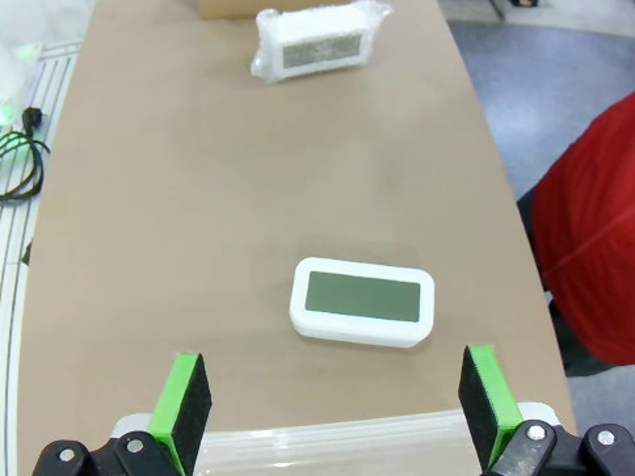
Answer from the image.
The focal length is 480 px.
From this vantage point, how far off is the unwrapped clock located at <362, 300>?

approximately 0.448 metres

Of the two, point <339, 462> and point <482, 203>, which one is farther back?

point <482, 203>

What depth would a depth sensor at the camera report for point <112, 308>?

approximately 0.487 metres

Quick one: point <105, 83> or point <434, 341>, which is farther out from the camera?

point <105, 83>

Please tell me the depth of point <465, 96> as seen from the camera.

approximately 0.631 metres

